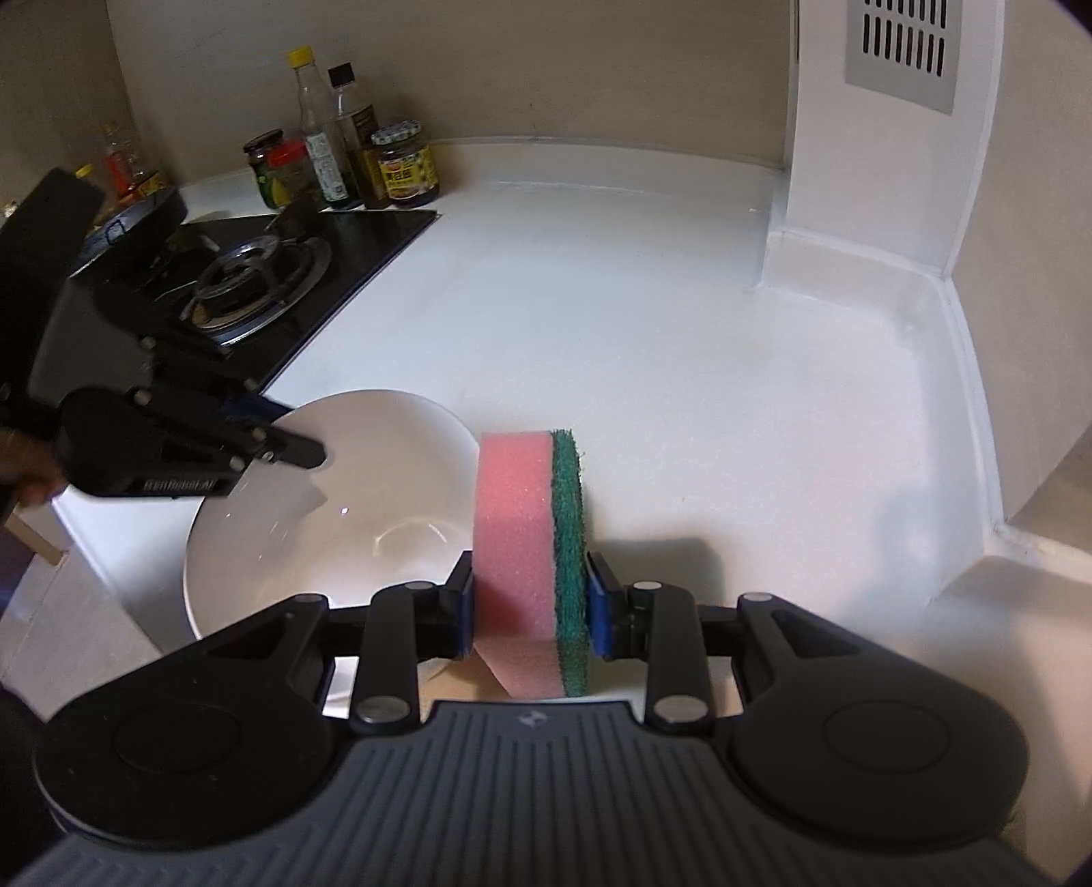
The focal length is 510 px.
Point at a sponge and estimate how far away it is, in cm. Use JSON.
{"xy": [529, 506], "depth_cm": 13.4}
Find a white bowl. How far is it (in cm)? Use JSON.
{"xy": [384, 512], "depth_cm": 27.2}
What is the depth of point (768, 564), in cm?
23.4
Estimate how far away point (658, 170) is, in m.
0.464
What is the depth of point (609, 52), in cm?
38.7
